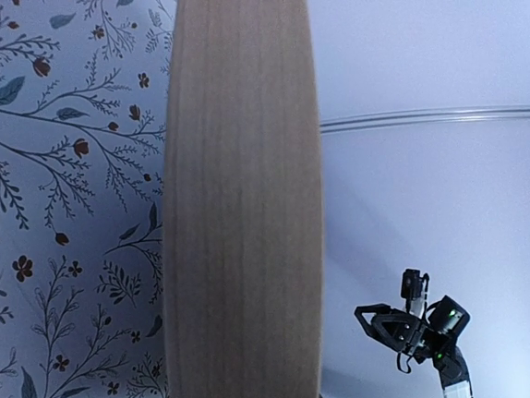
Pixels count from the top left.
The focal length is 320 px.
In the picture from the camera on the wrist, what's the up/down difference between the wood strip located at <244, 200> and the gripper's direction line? 0.067 metres up
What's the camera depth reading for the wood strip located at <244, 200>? 0.053 metres
